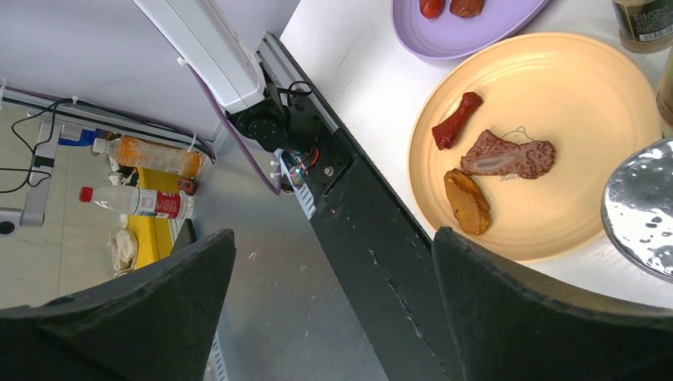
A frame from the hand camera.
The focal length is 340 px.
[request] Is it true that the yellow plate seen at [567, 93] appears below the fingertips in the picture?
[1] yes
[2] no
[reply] [2]
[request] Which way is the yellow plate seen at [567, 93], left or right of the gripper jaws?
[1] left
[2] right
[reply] [2]
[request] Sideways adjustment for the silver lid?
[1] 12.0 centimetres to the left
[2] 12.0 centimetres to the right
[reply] [2]
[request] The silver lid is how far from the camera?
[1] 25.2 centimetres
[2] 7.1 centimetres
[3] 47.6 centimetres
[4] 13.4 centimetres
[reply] [4]
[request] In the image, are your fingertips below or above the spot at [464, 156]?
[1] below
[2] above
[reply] [1]
